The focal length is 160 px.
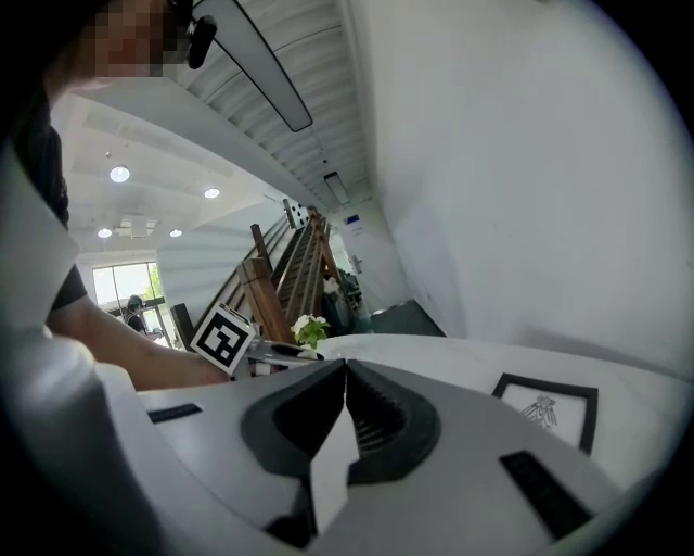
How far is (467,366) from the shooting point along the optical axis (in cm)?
26.1

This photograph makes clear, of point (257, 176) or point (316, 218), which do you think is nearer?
point (257, 176)

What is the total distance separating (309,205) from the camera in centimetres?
314.0

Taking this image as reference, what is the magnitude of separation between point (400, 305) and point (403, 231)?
5.147 feet

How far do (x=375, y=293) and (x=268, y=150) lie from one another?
280.3 centimetres

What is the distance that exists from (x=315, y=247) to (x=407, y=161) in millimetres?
2140

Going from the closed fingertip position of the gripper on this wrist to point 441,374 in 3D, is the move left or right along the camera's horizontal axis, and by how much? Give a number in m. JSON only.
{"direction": "right", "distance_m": 0.197}

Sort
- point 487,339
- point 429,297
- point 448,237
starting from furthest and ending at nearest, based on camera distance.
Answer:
point 429,297 > point 448,237 > point 487,339

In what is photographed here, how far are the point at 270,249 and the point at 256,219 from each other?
2.767ft

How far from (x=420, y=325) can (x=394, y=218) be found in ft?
4.815

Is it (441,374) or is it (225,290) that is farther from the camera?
(225,290)

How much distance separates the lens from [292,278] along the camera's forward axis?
1.753 m

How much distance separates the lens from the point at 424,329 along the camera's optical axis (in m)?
1.834

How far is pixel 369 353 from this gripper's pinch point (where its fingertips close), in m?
0.395

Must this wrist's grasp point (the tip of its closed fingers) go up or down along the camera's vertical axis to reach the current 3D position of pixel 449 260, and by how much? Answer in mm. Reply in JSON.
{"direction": "up", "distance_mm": 156}

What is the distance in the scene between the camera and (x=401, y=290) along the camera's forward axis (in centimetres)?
298.1

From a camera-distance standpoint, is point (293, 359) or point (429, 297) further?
point (429, 297)

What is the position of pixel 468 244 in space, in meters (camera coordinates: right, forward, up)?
(0.530, 0.617, 0.143)

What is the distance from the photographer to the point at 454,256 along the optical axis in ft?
2.598

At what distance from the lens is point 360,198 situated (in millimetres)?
3540

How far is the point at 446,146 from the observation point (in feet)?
1.551

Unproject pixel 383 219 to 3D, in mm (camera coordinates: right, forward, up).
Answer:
(648, 2889, 1059)

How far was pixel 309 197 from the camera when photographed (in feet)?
9.714

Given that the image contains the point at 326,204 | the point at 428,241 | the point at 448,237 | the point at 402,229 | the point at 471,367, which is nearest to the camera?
the point at 471,367

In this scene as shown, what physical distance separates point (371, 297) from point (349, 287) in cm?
79.9

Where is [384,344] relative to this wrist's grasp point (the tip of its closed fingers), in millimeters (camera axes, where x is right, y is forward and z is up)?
(119, 373, -155)

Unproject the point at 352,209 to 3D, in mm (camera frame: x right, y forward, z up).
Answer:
(91, 2968, 1296)
